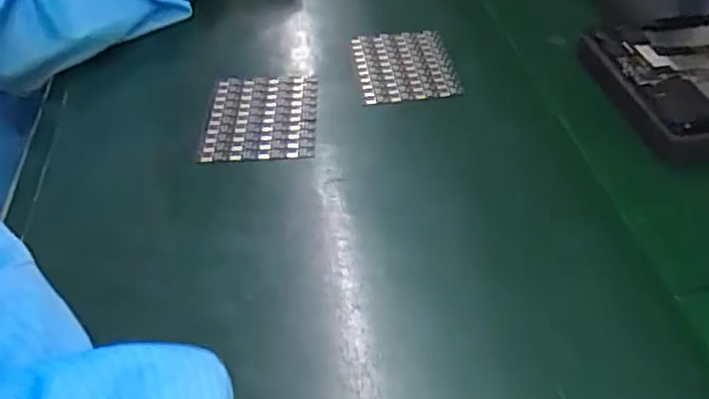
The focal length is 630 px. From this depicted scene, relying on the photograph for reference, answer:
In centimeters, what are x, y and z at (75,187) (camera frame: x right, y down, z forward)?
(-24.0, -1.3, 56.7)

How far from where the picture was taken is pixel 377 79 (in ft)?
1.692

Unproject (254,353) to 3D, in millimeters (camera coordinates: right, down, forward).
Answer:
(-51, 81, 345)

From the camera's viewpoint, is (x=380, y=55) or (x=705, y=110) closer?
(x=705, y=110)

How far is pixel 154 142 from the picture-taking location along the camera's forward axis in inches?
21.86

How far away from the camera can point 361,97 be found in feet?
1.648

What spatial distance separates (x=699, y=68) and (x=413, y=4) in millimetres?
434

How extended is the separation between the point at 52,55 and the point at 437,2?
1.611 feet

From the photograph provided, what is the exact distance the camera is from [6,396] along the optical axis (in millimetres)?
255

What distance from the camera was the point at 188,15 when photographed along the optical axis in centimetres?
59.6

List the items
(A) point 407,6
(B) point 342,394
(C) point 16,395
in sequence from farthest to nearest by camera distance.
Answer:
(A) point 407,6 → (B) point 342,394 → (C) point 16,395

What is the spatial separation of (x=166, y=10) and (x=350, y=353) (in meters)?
0.392

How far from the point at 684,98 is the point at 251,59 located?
1.216 feet

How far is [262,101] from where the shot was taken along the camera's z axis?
1.674ft

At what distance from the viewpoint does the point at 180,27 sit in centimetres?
60.3

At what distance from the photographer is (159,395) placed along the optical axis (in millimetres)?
268

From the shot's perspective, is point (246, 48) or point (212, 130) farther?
point (246, 48)

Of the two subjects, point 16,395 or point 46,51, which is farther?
point 46,51

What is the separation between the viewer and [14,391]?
25.5cm

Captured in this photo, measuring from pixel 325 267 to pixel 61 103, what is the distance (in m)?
0.292

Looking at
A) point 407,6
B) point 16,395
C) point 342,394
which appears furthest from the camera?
point 407,6

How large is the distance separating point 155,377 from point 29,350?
2.03 inches

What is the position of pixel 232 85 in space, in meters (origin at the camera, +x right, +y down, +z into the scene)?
(-0.097, -0.093, 0.510)
